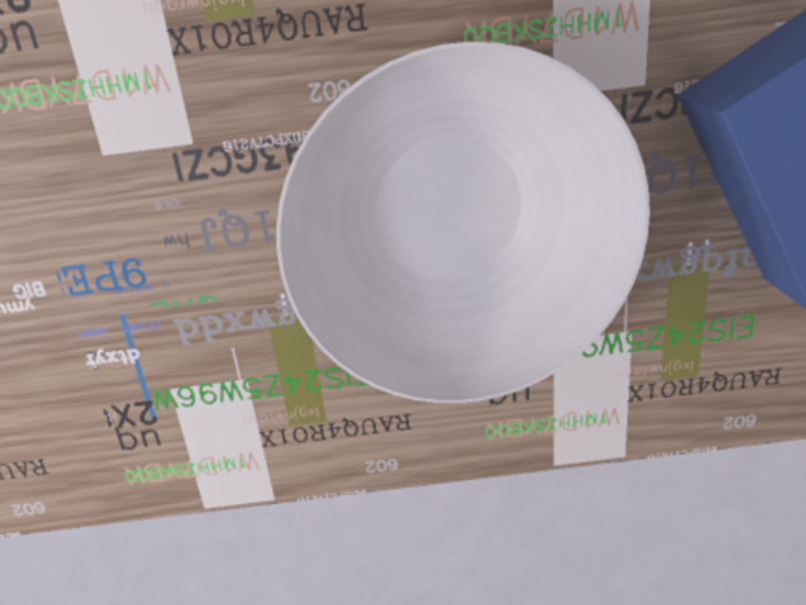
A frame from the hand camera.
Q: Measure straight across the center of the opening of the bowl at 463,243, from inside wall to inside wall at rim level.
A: roughly 15.8cm
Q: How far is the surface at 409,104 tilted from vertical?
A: roughly 51 degrees
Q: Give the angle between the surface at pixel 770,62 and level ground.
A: roughly 90 degrees
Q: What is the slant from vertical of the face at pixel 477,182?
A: roughly 90 degrees
